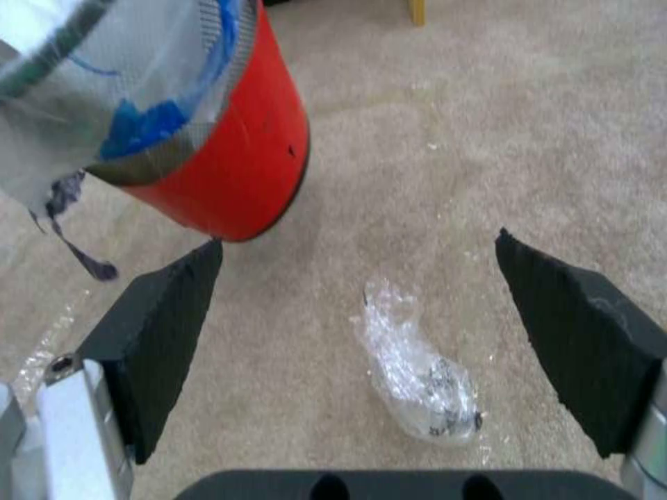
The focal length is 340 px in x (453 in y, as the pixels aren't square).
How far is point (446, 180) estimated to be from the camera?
19.32 inches

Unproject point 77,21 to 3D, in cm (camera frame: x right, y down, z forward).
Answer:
(-12.9, -8.6, 16.9)

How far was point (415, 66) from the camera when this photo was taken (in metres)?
0.731

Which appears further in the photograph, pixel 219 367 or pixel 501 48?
pixel 501 48

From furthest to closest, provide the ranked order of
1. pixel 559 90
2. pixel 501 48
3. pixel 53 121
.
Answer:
pixel 501 48 → pixel 559 90 → pixel 53 121

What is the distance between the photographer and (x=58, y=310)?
1.646ft

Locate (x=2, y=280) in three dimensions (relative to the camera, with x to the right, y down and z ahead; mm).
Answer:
(-574, 38, 584)

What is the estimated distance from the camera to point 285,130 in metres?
0.358

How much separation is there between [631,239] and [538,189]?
10.6 centimetres

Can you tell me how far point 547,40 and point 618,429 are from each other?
2.560 feet

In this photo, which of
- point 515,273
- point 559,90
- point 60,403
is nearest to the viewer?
point 60,403

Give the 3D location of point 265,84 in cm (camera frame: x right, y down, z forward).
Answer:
(-6.4, -11.7, 31.6)

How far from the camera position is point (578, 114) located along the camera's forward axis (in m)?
0.514

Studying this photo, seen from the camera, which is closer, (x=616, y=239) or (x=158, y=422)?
(x=158, y=422)

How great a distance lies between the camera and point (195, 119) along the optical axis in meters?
0.240

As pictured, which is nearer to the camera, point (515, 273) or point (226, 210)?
point (515, 273)

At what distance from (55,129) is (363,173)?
1.345 ft

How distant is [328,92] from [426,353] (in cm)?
57.4

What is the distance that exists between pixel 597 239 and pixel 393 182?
256mm

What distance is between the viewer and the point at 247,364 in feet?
1.264

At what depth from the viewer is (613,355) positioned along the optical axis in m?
0.076

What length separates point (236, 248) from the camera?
0.508 metres

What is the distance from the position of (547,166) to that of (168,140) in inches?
18.41
